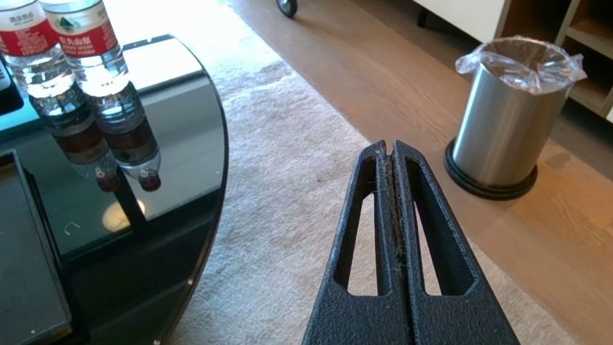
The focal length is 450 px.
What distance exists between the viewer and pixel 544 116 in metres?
0.87

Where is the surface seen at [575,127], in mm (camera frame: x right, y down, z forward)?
(754, -126, 1207)

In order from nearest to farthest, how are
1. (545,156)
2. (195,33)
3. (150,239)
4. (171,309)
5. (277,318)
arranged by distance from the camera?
(171,309)
(150,239)
(277,318)
(545,156)
(195,33)

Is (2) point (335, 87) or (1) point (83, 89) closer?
(1) point (83, 89)

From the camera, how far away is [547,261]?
36.25 inches

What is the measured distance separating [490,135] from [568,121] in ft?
1.45

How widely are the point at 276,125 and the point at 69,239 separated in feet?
2.71

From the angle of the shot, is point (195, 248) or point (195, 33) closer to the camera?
point (195, 248)

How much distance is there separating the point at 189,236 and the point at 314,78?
1027 millimetres

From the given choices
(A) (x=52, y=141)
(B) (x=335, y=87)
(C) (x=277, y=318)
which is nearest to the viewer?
(A) (x=52, y=141)

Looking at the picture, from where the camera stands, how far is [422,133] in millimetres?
1224

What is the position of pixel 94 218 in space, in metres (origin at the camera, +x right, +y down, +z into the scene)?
(-0.211, 0.047, 0.474)

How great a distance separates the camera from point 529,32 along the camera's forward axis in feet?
4.18

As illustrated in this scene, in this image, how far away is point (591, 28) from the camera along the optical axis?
3.407 feet

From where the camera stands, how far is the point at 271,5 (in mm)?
1744

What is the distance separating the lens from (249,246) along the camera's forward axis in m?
0.97

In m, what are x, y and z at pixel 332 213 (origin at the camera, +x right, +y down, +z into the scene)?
(0.059, 0.095, 1.026)

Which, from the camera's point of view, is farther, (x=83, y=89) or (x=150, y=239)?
(x=83, y=89)

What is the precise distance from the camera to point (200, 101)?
0.60 metres

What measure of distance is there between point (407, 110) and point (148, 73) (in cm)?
82.0

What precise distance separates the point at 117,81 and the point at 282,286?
492 mm

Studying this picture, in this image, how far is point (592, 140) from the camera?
1170 mm

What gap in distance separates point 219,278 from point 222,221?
14.1 centimetres
